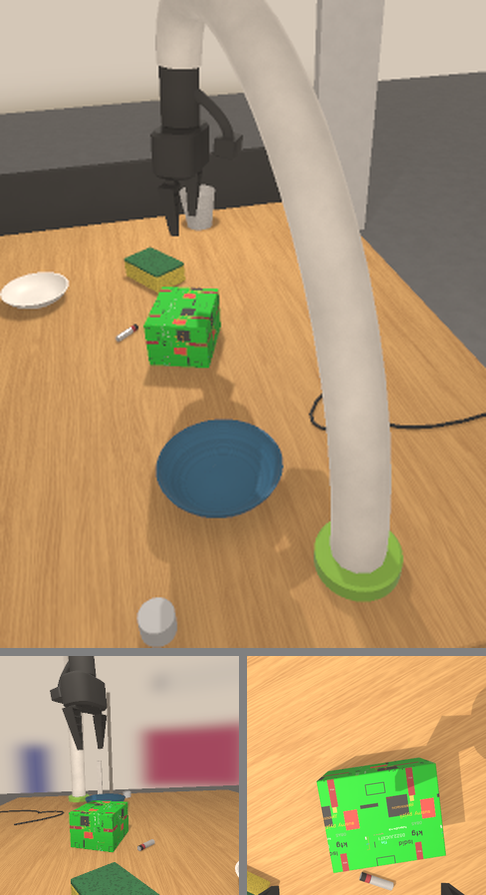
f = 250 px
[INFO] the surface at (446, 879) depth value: 331 millimeters
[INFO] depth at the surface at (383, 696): 297 millimeters
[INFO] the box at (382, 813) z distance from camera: 241 millimeters
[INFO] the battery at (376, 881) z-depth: 320 millimeters
